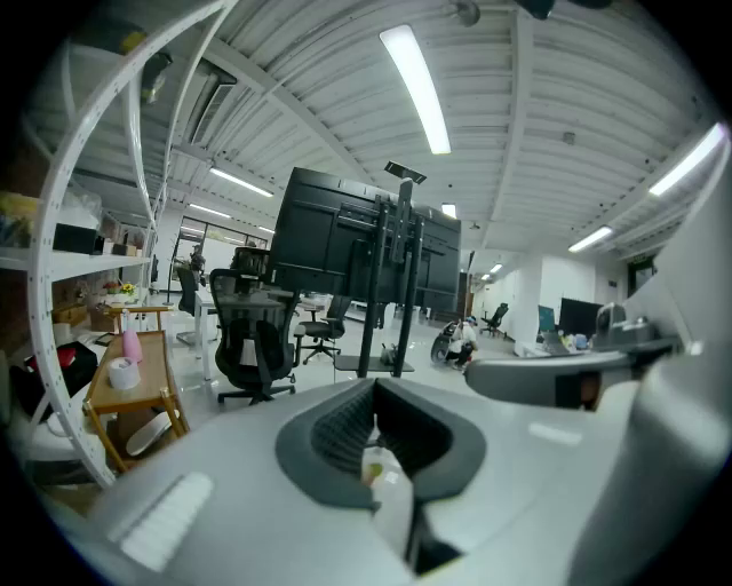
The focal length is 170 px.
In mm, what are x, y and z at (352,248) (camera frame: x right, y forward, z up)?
(-83, 889, 235)

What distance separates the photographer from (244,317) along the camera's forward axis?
847 millimetres

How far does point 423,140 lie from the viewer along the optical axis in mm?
1531

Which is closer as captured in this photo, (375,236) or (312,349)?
(375,236)

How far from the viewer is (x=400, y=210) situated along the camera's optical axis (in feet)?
2.883

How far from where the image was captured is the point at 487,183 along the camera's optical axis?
1.953 m

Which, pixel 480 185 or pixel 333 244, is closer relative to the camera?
pixel 333 244

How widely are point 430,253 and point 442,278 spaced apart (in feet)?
0.599

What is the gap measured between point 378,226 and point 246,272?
0.703 m

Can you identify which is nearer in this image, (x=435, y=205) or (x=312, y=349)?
(x=312, y=349)

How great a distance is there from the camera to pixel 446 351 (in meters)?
2.576

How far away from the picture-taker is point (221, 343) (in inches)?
31.74

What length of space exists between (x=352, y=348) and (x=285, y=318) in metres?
2.024

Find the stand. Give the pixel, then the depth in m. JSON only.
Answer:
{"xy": [411, 288], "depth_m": 0.880}

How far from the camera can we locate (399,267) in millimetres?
949

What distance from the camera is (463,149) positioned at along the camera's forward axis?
150.3 cm

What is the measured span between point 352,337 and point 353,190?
9.717 feet

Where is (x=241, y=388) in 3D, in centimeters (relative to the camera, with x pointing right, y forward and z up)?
(-76.2, 82.1, -57.3)
